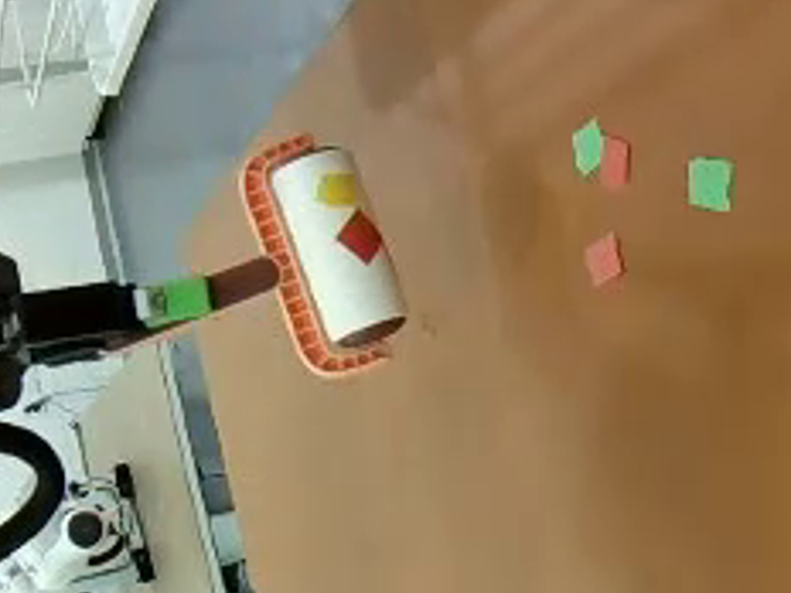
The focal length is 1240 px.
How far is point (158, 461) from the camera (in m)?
2.435
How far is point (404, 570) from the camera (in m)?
0.882
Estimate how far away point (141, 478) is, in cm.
259.9
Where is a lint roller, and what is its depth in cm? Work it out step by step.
Location: (318, 257)
Edge pixels: (284, 140), (365, 365)
Size in the image = sqrt((365 - 284)^2 + (365 - 140)^2) = 239 px
True size: about 13.6 cm
Depth = focal length * true size / size in the image = 1240 * 13.6 / 239 = 70.6 cm
